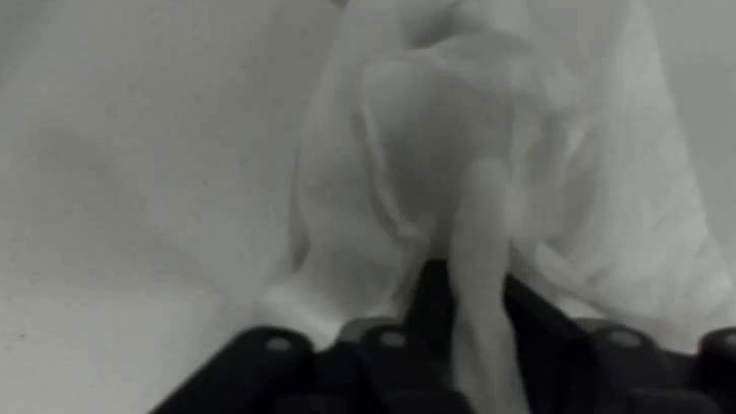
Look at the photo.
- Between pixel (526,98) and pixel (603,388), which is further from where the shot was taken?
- pixel (526,98)
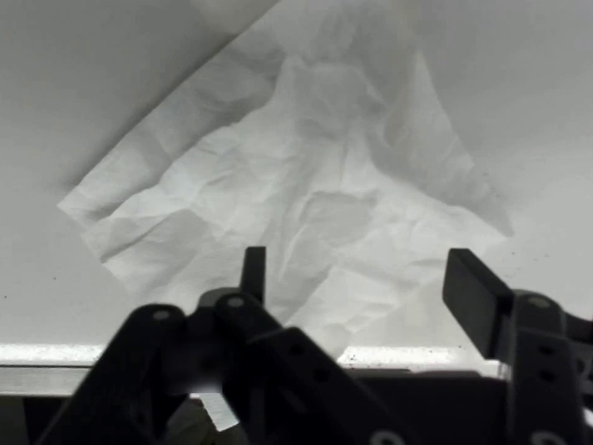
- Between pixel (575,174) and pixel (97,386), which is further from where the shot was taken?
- pixel (575,174)
